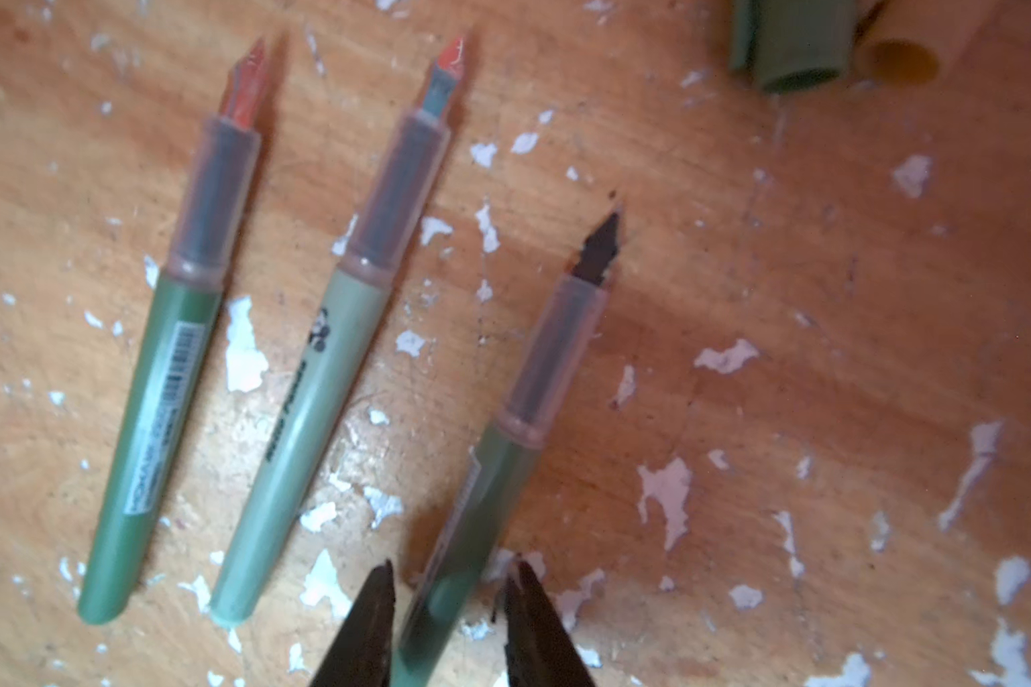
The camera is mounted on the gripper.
How long is the pens physically?
A: 6.7 centimeters
B: 13.1 centimeters
Answer: B
What would you say the width of the pens is?
Answer: 1.3 centimeters
What distance separates the pens at x=304, y=427 from the table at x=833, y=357?
A: 23.8 centimeters
B: 51.9 centimeters
C: 5.0 centimeters
D: 10.9 centimeters
Answer: D
Give me the depth of the table.
A: 23.9 centimeters
B: 9.0 centimeters
C: 14.7 centimeters
Answer: B
